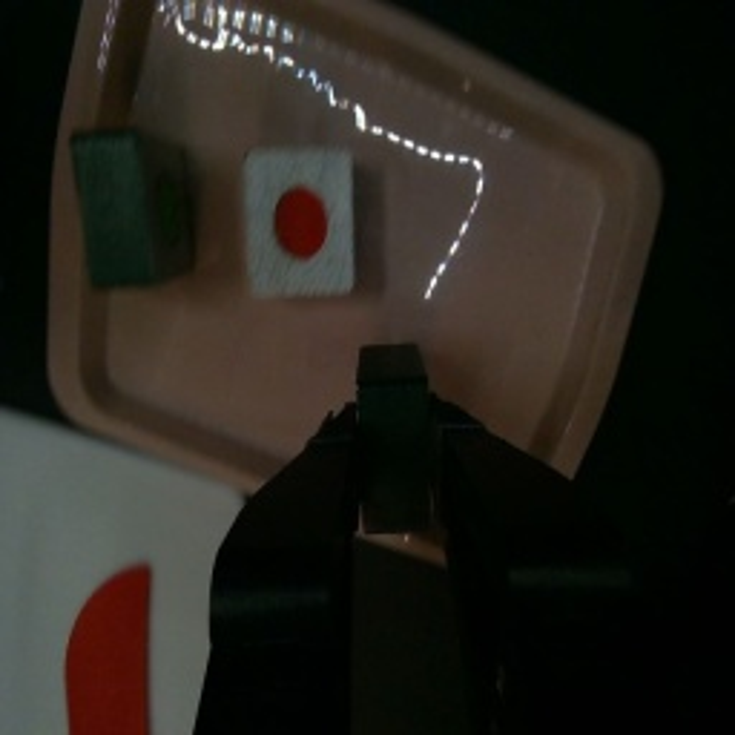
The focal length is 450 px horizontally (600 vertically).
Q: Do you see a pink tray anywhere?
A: yes
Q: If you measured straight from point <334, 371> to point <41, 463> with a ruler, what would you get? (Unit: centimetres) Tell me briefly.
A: The 3D distance between point <334, 371> and point <41, 463> comes to 13.4 cm.
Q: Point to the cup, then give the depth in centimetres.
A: The camera can't see the cup from here.
